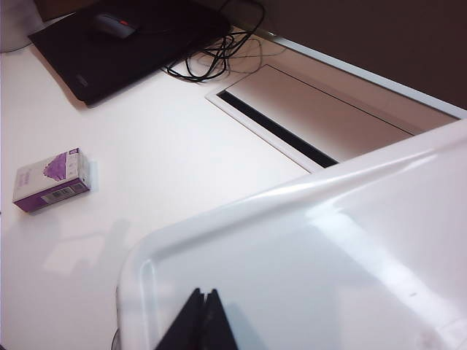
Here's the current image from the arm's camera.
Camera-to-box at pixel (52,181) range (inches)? 13.9 inches
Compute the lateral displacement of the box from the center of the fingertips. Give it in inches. 7.6 inches left
